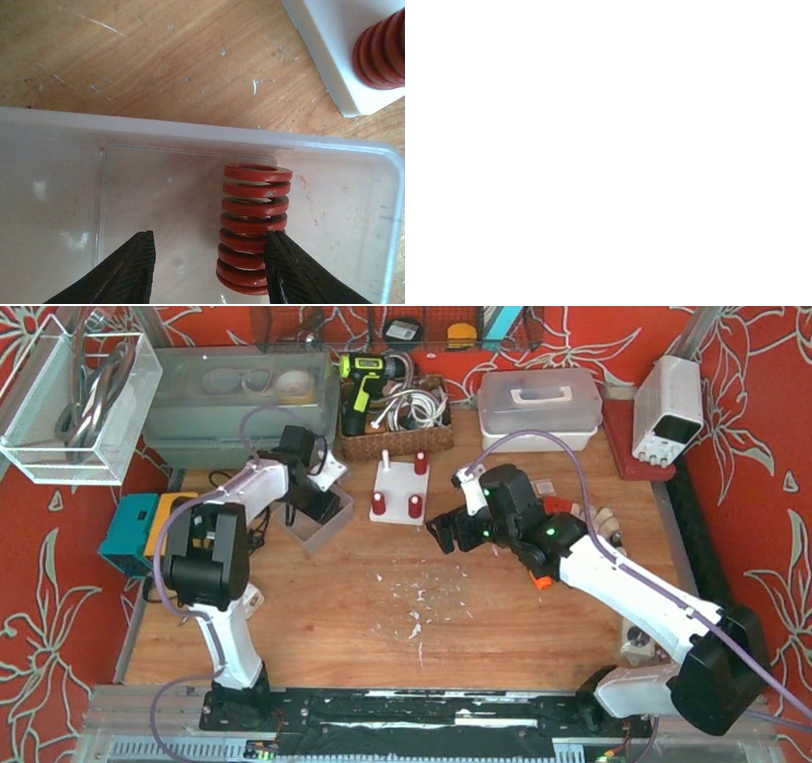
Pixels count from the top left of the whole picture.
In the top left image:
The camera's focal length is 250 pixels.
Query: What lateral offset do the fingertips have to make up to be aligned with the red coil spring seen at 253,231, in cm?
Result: Around 1.7 cm right.
